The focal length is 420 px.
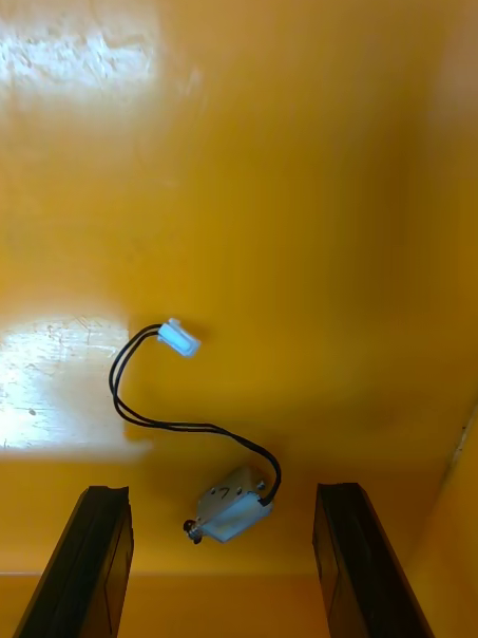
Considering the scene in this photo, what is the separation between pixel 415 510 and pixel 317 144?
0.375 ft

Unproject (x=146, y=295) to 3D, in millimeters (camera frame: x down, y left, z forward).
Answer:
(-5, 21, 92)

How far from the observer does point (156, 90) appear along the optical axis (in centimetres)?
7.3

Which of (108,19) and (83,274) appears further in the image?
(83,274)

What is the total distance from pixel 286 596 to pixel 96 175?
143mm

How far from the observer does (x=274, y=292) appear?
9.4 centimetres

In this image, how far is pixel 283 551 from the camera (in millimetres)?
138

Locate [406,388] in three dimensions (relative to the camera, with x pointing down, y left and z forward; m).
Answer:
(0.018, -0.043, 0.109)

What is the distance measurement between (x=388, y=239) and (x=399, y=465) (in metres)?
0.069

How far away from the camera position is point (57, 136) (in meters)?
0.076

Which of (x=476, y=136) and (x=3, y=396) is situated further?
(x=3, y=396)

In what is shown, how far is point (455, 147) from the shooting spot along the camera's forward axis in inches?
3.20

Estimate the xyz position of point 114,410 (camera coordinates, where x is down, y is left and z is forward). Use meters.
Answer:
(0.023, 0.032, 0.107)

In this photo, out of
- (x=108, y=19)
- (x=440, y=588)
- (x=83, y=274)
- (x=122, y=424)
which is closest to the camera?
(x=108, y=19)

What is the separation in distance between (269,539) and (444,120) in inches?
4.95

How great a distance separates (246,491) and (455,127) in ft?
0.323

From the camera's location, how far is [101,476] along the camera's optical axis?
11.8cm

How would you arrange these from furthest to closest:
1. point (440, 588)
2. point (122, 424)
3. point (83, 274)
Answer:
point (440, 588), point (122, 424), point (83, 274)

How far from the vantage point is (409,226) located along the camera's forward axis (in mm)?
89

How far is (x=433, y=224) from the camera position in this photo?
8.9 centimetres

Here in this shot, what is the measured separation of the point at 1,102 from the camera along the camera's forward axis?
72 millimetres

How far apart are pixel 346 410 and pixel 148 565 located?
3.38 inches

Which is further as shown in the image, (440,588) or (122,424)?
(440,588)
